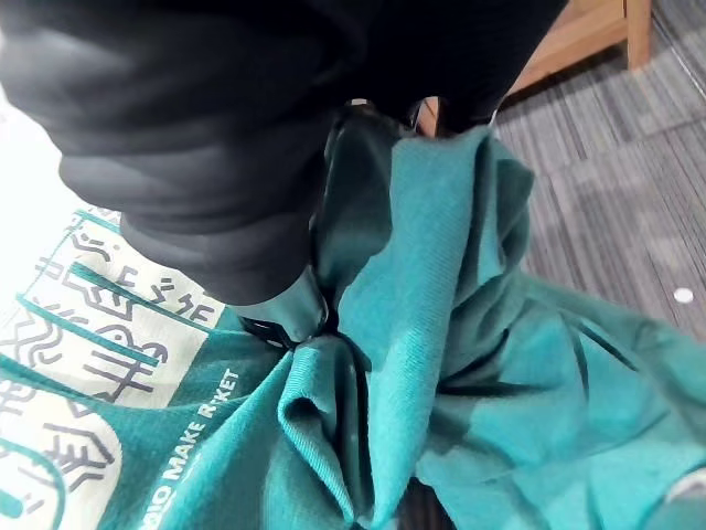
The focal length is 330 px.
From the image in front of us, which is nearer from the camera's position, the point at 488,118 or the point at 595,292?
the point at 488,118

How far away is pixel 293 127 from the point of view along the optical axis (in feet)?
0.163

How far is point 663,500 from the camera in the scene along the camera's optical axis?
10.8 cm

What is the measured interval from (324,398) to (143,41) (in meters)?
0.071

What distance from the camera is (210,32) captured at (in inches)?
1.35

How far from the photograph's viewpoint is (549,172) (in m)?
0.743

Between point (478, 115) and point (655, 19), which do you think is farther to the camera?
point (655, 19)

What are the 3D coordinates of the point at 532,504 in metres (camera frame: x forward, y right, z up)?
(0.110, 0.062, -0.075)

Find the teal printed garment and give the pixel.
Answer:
[463,330]

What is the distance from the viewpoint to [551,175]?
74.0 cm

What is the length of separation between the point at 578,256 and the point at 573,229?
0.063 metres

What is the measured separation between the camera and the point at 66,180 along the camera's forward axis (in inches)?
2.09

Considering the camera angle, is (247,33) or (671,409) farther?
(671,409)

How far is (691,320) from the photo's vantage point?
0.497m

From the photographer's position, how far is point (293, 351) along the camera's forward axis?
9.3 centimetres

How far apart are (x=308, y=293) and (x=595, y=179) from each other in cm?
81.4

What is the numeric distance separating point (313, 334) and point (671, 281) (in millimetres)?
695

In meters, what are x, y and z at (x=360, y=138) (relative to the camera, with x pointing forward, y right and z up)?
(0.072, 0.003, 0.030)
